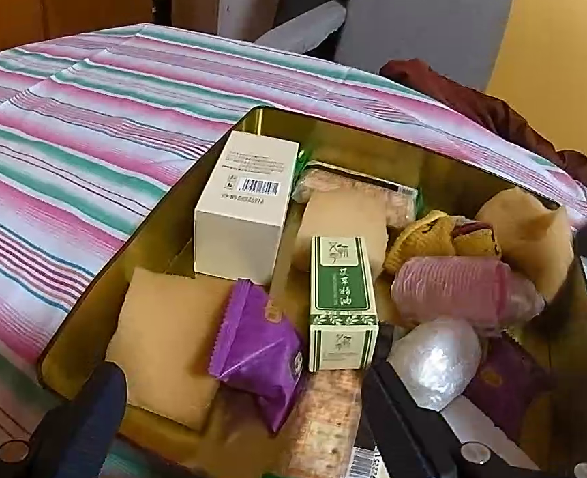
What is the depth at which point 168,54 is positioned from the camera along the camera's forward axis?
517 millimetres

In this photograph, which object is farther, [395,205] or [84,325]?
[395,205]

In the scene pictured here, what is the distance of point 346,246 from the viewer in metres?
0.224

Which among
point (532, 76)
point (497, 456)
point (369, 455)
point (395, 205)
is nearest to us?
point (497, 456)

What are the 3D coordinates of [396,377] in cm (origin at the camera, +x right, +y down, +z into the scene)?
(2.7, 3.5, 10.2)

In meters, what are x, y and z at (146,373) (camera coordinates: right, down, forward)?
(-0.065, 0.060, 0.172)

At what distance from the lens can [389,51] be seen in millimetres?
923

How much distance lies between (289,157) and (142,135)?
17.0cm

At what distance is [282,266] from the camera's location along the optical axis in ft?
0.901

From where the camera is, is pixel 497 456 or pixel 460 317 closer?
pixel 497 456

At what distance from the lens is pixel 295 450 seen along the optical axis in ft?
0.542

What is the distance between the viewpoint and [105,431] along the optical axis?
0.087m

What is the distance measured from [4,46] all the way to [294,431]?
794 mm

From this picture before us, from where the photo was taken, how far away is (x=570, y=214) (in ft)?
1.267

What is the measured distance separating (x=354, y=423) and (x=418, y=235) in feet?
0.452

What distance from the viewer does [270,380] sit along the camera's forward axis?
175 mm

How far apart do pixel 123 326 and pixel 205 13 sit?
1.305 metres
